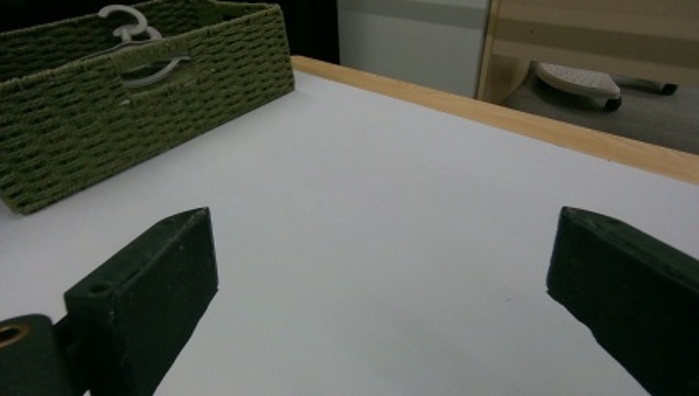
What's the distance to the point at (18,139) from the camera position in inches?
~13.3 inches
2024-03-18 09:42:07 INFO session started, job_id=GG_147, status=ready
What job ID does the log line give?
The log line gives the job ID GG_147.
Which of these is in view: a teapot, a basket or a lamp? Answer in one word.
Basket
Distance of the point at (63,169) from the lens in inches?
~14.6 inches
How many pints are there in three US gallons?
There are 24 US pints in three US gallons.
When you look at this photo, can you tell me which of the two, the point at (605,47) or the point at (455,149), is positioned farther away from the camera that took it?
the point at (605,47)
Camera-wise, the point at (670,134) or the basket at (140,99), which is closer?
the basket at (140,99)
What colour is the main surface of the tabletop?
White or pale grey
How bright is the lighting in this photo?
Somewhat dim
